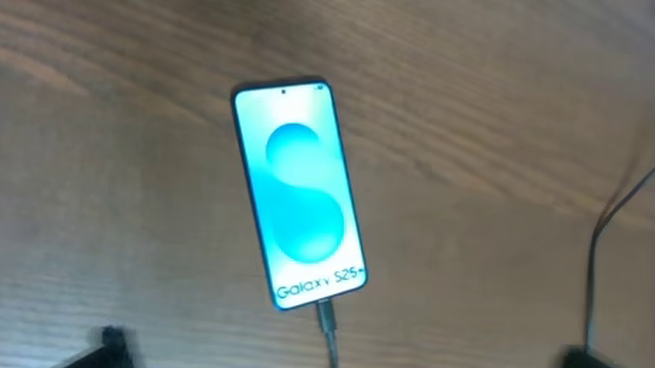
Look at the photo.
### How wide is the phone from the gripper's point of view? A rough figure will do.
74 millimetres

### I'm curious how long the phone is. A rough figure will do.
160 millimetres

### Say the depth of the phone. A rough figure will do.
327 millimetres

